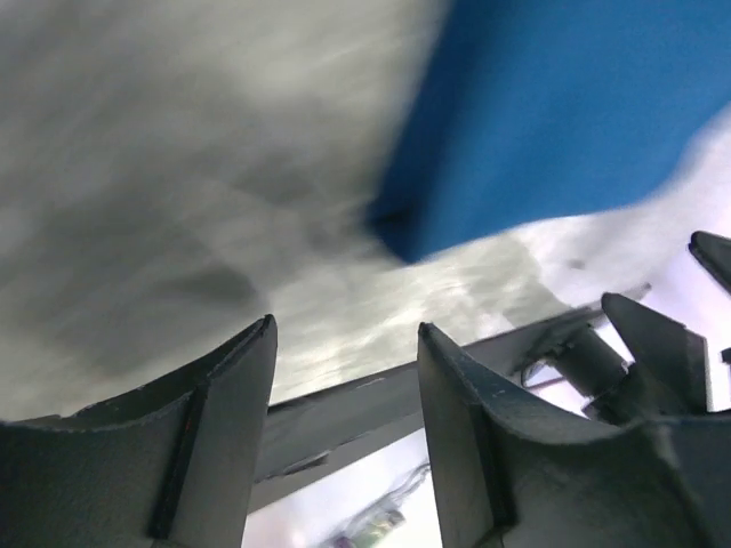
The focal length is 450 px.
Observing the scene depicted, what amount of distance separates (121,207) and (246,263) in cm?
4.0

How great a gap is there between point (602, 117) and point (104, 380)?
189 millimetres

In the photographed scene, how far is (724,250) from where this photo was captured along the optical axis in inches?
9.00

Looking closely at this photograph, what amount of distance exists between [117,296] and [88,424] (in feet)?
0.184

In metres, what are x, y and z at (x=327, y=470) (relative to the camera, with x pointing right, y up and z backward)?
(-0.026, -0.136, -0.313)

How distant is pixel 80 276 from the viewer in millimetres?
101

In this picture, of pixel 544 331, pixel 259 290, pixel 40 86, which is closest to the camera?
pixel 40 86

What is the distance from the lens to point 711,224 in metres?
0.596

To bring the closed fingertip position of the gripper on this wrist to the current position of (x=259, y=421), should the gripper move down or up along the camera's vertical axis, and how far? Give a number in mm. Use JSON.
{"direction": "down", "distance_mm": 24}

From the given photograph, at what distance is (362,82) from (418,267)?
0.099 meters

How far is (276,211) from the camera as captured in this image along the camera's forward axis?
122 mm

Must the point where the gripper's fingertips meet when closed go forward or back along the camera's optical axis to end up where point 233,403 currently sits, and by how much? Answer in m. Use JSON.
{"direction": "back", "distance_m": 0.046}

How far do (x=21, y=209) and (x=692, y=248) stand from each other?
0.915 ft

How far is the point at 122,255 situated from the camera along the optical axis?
0.338ft

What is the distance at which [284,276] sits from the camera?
0.144m

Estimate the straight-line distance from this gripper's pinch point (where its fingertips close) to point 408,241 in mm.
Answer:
37

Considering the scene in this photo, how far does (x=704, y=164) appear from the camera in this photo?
13.86 inches

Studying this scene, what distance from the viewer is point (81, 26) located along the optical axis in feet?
0.227

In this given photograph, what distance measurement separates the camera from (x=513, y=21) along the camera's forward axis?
107 millimetres

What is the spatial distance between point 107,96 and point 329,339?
133 millimetres

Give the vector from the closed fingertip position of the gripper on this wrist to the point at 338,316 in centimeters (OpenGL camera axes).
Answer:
(-0.4, 0.1, -3.4)

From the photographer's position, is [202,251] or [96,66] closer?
[96,66]

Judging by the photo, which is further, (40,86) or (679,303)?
(679,303)

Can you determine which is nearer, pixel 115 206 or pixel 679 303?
pixel 115 206

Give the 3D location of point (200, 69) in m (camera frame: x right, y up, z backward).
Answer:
(-0.031, 0.039, -0.084)

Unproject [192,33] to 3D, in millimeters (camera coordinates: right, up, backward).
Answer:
(-31, 43, -79)

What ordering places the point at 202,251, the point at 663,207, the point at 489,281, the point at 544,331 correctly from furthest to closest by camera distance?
the point at 544,331 → the point at 663,207 → the point at 489,281 → the point at 202,251
